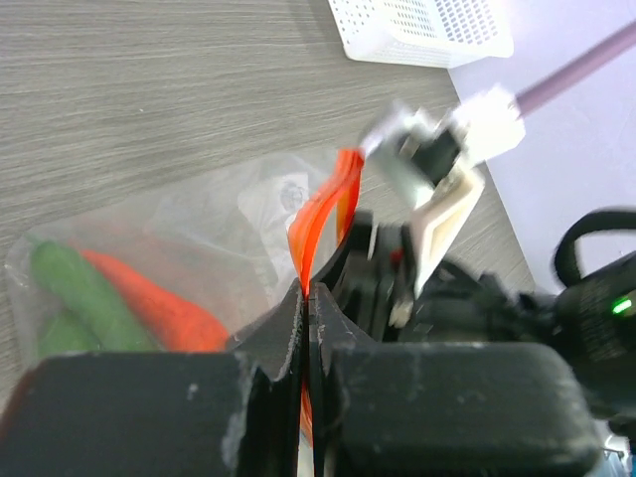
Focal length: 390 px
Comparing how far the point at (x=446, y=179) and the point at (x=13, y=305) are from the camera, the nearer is the point at (x=446, y=179).
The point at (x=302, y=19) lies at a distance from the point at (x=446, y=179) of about 47.5 cm.
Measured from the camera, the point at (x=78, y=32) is 35.4 cm away.
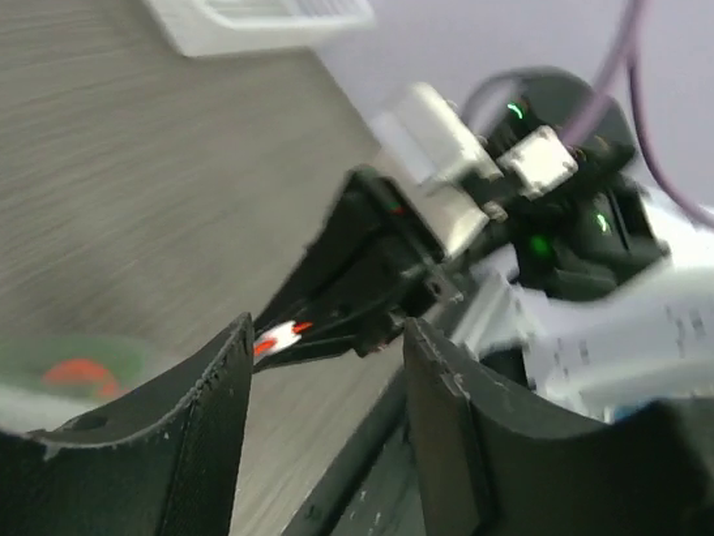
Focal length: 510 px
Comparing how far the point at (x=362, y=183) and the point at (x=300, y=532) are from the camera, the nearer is the point at (x=362, y=183).
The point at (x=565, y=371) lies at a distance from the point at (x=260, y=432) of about 31.8 cm.
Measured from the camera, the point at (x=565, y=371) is 53.9 cm away.
